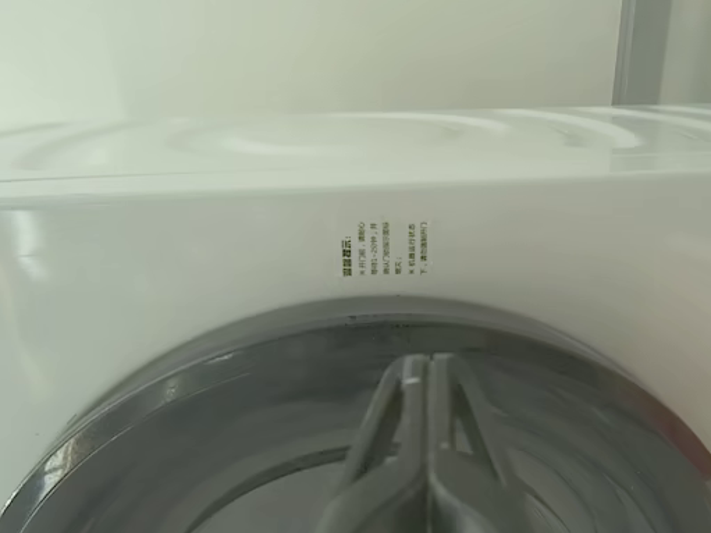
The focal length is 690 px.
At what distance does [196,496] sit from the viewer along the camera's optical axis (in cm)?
42.0

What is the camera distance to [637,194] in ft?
1.28

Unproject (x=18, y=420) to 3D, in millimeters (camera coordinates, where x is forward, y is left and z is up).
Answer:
(416, 193, -90)

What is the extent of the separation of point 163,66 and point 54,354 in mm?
639

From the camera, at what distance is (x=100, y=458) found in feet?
1.31

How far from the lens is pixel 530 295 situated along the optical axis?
1.312ft

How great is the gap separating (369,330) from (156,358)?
0.12 meters

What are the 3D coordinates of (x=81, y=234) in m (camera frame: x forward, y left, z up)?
(0.392, 0.144, 0.015)

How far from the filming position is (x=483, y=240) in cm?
39.3

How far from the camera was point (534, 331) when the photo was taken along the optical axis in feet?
1.28

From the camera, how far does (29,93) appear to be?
3.167 feet

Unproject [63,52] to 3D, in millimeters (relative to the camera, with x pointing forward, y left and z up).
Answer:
(952, 359, 263)

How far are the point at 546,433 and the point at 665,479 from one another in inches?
3.28

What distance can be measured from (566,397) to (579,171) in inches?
5.26

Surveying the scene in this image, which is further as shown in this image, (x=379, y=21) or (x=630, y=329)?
(x=379, y=21)

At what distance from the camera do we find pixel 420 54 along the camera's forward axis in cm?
97.1

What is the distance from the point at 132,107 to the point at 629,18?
69.4cm

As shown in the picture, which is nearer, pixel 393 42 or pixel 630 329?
pixel 630 329

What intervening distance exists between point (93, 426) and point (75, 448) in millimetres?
17

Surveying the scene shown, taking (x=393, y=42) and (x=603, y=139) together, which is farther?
(x=393, y=42)

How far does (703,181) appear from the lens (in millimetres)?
388
